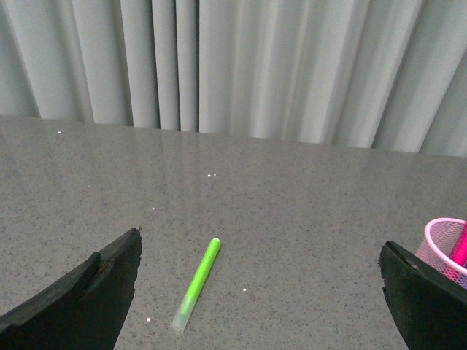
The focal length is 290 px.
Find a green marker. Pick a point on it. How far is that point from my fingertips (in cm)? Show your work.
Where the fingertips would meet: at (258, 240), depth ≈ 10.2 cm
Green marker: at (193, 291), depth ≈ 34.0 cm
Forward = object depth - fingertip depth = 34.0 - 10.2 = 23.8 cm
Right of the fingertips ≈ -5.5 cm
Down from the fingertips ≈ 11.0 cm
Total distance = √(forward² + right² + down²) = √(23.8² + (-5.5)² + 11.0²) = 26.8 cm
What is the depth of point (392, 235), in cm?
44.5
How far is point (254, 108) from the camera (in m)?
0.685
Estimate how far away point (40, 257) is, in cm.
38.0
